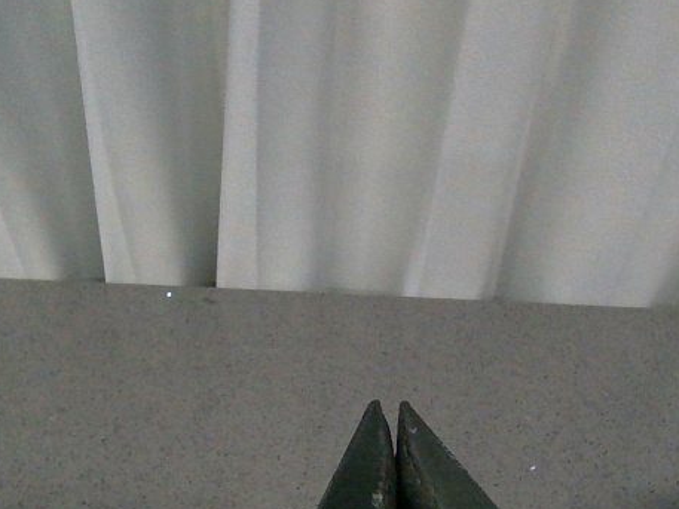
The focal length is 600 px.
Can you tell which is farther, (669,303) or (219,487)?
(669,303)

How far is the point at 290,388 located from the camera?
0.504 m

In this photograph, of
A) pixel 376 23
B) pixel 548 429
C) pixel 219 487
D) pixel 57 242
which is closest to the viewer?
pixel 219 487

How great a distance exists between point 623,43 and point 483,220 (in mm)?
192

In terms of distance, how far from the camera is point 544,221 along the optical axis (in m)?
0.609

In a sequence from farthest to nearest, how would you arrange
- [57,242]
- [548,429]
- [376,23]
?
[57,242] > [376,23] > [548,429]

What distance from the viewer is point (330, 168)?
1.916 feet

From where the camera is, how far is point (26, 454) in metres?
0.420

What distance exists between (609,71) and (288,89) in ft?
0.910

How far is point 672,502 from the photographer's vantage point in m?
0.409

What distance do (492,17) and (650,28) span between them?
130mm

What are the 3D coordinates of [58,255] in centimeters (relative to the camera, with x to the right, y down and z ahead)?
(-30.8, 0.2, 64.1)

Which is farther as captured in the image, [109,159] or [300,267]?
[300,267]

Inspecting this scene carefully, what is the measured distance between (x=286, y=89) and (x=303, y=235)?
0.496ft

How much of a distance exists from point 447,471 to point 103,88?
1.687ft

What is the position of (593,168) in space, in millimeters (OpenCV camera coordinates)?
(240, -81, 571)

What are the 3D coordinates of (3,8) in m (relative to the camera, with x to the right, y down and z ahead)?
(-0.288, -0.211, 0.515)

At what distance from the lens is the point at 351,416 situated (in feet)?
1.555

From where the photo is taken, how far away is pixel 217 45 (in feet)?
1.798

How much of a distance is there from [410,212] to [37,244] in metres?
0.392

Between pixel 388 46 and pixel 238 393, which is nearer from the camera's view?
pixel 238 393

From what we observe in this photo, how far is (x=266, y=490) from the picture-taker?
0.403m

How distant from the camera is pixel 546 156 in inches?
22.80
